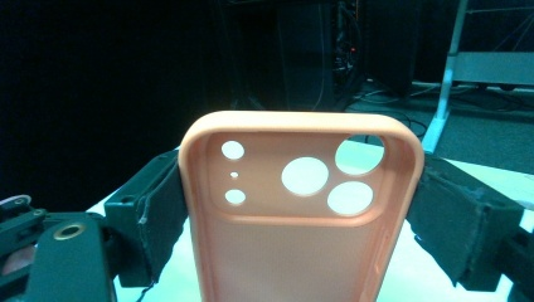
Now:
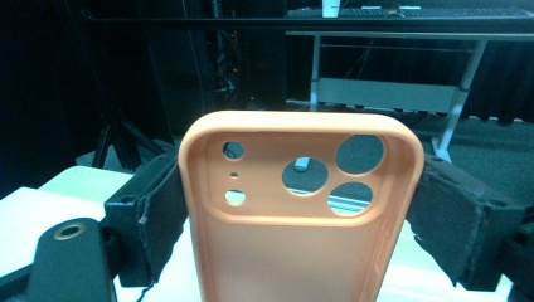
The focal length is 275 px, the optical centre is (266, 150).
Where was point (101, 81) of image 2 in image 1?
[235, 59]
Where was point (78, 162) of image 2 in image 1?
hidden
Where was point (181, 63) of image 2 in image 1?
[307, 40]
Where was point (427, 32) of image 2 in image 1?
out of view
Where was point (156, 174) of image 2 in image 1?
on the gripper
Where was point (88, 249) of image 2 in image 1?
on the gripper
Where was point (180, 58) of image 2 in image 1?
[306, 35]
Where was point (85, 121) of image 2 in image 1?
[219, 96]
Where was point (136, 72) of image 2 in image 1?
[265, 50]
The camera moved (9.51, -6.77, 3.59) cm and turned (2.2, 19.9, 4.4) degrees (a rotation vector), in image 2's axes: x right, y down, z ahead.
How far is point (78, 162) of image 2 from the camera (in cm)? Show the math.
Same point in image 1: hidden, so can't triangulate
Estimated depth ≈ 140.4 cm
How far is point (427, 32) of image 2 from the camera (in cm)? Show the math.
Same point in image 1: out of view, so can't triangulate
Estimated depth ≈ 80.1 cm
